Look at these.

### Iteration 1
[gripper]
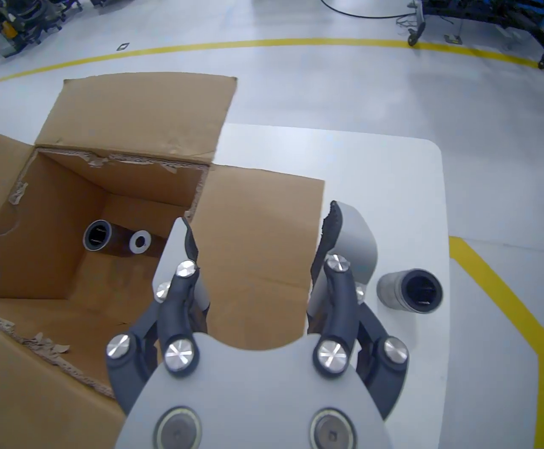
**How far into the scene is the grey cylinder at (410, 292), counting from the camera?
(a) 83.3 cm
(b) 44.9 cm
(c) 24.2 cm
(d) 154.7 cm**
c

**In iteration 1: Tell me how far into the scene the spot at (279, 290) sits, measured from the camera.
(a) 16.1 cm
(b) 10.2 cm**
a


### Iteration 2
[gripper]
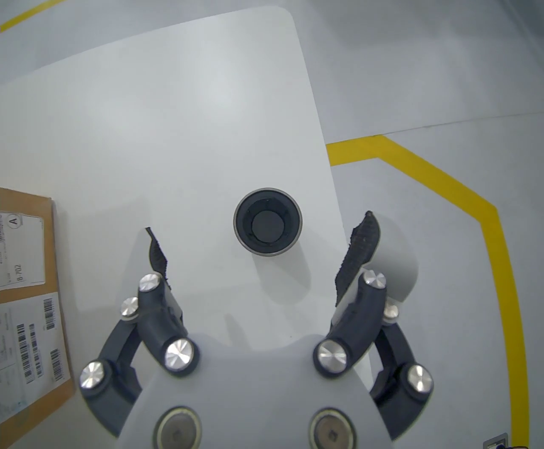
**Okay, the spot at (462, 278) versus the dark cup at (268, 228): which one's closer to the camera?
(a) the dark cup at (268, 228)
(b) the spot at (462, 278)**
a

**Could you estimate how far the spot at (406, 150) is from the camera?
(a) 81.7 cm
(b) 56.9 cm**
a


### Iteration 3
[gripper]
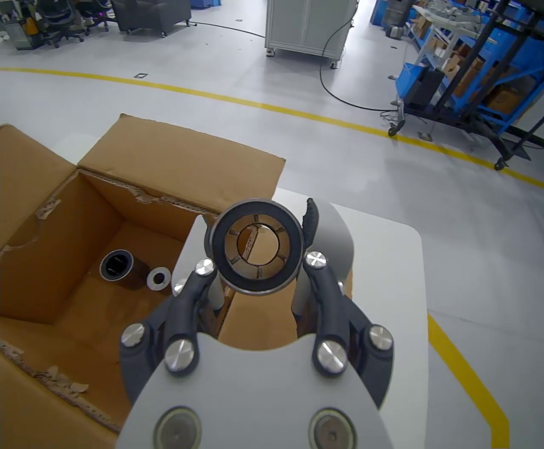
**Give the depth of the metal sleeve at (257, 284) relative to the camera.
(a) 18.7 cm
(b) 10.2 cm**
b

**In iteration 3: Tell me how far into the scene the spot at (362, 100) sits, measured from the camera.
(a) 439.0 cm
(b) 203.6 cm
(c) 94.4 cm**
b

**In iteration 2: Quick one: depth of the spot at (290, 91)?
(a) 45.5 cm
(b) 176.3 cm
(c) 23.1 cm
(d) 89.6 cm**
c

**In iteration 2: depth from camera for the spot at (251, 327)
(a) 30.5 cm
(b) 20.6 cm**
b

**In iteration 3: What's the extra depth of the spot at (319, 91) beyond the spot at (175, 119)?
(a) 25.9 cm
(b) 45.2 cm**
b

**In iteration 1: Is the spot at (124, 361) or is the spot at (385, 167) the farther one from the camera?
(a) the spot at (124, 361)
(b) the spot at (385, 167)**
b

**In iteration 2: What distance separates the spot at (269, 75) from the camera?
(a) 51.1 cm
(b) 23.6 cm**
b

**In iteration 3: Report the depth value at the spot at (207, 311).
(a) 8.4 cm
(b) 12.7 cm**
a

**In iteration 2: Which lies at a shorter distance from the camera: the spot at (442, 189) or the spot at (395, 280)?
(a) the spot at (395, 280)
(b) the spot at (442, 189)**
a

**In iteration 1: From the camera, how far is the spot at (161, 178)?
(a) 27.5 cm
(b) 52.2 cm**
a

